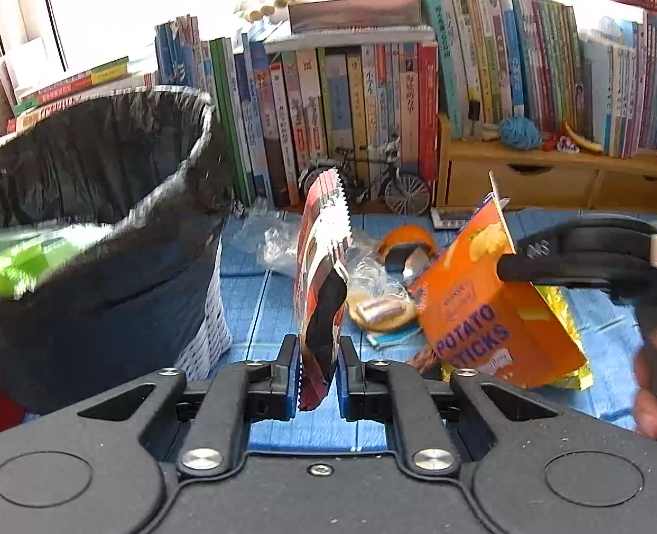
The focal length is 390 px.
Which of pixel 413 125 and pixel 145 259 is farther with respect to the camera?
pixel 413 125

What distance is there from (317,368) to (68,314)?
0.119 metres

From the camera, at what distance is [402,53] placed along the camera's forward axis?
0.435 meters

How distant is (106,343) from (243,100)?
0.388 m

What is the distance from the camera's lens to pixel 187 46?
396mm

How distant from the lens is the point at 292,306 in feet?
1.414

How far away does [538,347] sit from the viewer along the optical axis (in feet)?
0.788

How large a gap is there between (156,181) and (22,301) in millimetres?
226

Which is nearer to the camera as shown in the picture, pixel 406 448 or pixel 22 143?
pixel 406 448

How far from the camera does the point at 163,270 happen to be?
0.633 ft

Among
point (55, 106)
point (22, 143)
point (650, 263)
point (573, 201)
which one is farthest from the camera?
point (573, 201)

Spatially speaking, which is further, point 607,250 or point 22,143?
point 22,143

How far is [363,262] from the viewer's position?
0.464m

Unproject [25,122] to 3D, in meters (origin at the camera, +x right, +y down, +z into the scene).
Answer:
(-0.465, -0.216, 0.443)

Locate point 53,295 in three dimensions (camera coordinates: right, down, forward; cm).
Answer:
(-11.6, 1.4, 13.8)

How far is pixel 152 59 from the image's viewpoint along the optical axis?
0.428 metres

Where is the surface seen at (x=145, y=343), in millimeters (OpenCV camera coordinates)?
(-107, 46, 212)

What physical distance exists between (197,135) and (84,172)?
0.177m

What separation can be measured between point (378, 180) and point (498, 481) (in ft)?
1.651

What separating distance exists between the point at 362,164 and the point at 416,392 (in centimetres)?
46.8

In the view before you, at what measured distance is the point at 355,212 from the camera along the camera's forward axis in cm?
54.9

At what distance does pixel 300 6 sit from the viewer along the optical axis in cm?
41.1

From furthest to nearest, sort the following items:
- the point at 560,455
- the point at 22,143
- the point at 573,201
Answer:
1. the point at 573,201
2. the point at 22,143
3. the point at 560,455
